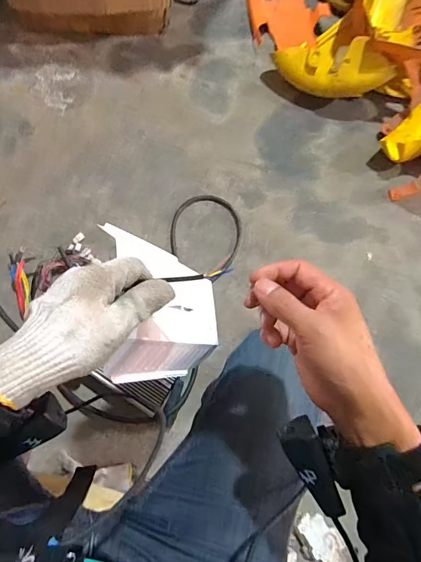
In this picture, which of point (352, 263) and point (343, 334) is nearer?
point (343, 334)

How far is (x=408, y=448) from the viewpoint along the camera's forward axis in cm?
30.1

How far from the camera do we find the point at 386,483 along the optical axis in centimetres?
30.1

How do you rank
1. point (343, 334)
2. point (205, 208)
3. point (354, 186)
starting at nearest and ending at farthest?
point (343, 334)
point (205, 208)
point (354, 186)

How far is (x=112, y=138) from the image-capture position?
1043 mm

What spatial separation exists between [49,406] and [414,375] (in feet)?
3.346

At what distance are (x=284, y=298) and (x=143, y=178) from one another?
2.721ft

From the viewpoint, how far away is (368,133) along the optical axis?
119.0 cm

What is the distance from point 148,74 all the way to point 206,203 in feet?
1.455

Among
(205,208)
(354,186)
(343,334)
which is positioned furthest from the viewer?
(354,186)

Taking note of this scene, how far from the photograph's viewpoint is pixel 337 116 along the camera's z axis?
121.7 cm

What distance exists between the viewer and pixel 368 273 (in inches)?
44.08

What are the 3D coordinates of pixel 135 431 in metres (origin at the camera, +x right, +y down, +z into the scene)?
(-0.176, 0.343, 0.914)

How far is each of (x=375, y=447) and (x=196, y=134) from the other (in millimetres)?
977

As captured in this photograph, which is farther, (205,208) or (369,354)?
(205,208)

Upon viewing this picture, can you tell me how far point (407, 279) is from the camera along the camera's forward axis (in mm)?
1117

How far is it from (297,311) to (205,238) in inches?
29.72

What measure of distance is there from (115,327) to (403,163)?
3.723ft

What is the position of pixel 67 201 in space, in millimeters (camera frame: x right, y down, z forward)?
(-385, -213, 992)

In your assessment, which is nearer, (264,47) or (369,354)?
(369,354)

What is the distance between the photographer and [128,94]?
42.64 inches

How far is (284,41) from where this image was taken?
1214 mm

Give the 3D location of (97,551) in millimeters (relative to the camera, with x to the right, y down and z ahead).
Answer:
(-113, 264, 399)
